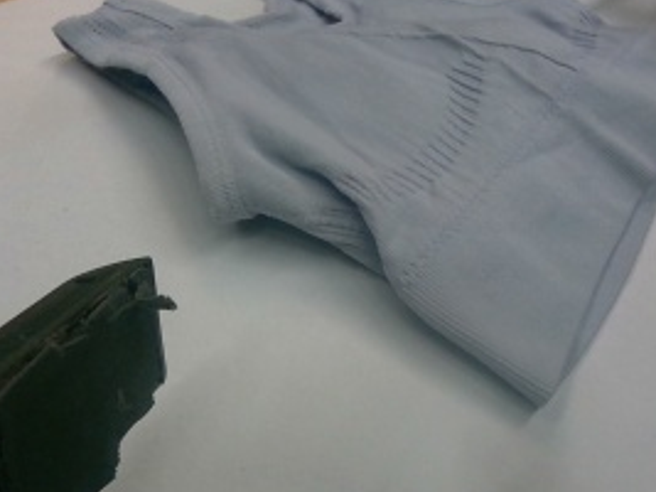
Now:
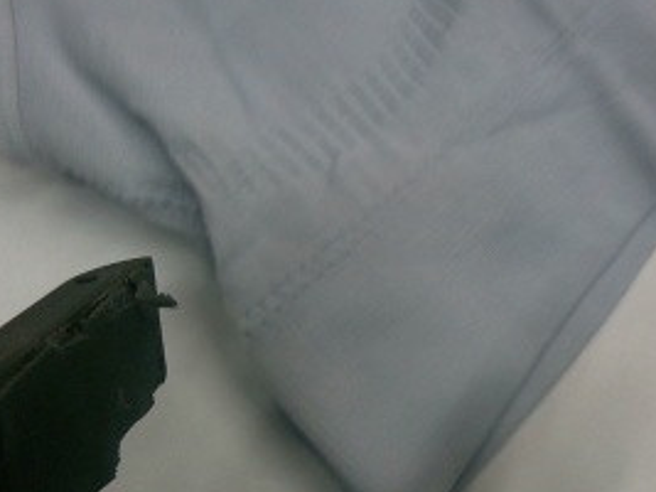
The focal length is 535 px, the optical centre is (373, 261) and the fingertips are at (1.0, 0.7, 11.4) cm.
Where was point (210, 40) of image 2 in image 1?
[331, 130]
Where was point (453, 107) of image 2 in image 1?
[494, 148]
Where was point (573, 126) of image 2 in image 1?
[572, 153]
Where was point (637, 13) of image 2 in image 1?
[593, 82]
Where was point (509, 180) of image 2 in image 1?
[540, 187]
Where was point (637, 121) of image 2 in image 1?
[613, 144]
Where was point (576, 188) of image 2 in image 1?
[584, 189]
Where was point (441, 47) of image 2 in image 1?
[477, 116]
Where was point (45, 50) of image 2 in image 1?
[242, 143]
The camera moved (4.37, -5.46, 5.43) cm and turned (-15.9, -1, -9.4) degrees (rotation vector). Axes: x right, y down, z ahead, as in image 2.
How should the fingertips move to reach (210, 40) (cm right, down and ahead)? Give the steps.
Match in image 1: (331, 130)
Lens distortion: small
With the camera's turn undone = (331, 130) rotated by (15.9, 1, 9.4) degrees = (374, -48)
Parallax in x = 374 − 210 = 164 px
Pixels from centre = 374 − 373 = 1 px
Depth = (focal length × move right − pixels from centre × move ahead) / parallax = (535 × 4.37 − 1 × 5.43) / 164 = (2337.95 − 5.43) / 164 = 2332.52 / 164 = 14.2 cm
Right of the camera = (x − centre x) × depth / focal length = (210 − 373) × 14.2 / 535 = -4.3 cm
Down from the camera = (y − centre y) × depth / focal length = (40 − 261) × 14.2 / 535 = -5.9 cm
Offset = (right, down, depth) − fingertips = (-4.3, -5.9, 14.2) − (1.0, 0.7, 11.4) = (-5.3, -6.6, 2.8) cm
Would the fingertips close on that exact spot? no
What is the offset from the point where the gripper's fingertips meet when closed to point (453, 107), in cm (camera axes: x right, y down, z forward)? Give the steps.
Match in image 1: (494, 148)
Lens distortion: small
With the camera's turn undone = (494, 148) rotated by (15.9, 1, 9.4) degrees = (548, 4)
Parallax in y = 4 − 107 = -103 px
Pixels from centre = 4 − 261 = -257 px
Depth = (focal length × move down − pixels from centre × move ahead) / parallax = (535 × (-5.46) − (-257) × 5.43) / (-103) = (-2921.1 − (-1395.51)) / (-103) = -1525.59 / (-103) = 14.8 cm
Right of the camera = (x − centre x) × depth / focal length = (453 − 373) × 14.8 / 535 = 2.2 cm
Down from the camera = (y − centre y) × depth / focal length = (107 − 261) × 14.8 / 535 = -4.3 cm
Offset = (right, down, depth) − fingertips = (2.2, -4.3, 14.8) − (1.0, 0.7, 11.4) = (1.2, -5.0, 3.4) cm
Would the fingertips close on that exact spot? no
